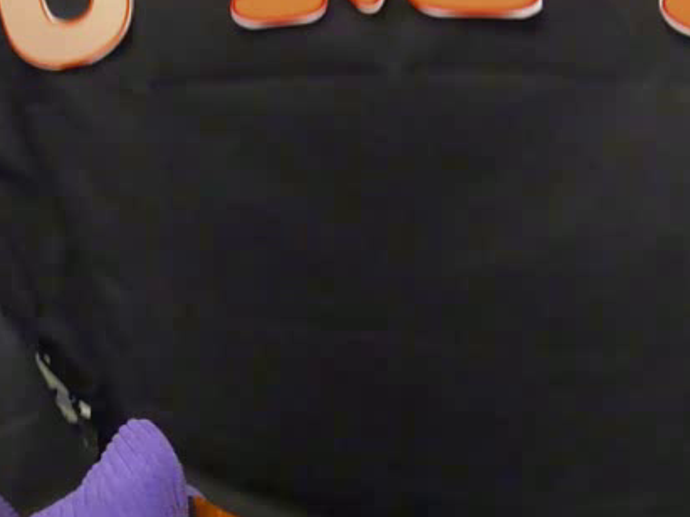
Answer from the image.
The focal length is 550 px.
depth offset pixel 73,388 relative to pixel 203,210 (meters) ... 0.194
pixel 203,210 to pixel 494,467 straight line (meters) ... 0.634
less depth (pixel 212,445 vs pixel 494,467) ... pixel 494,467
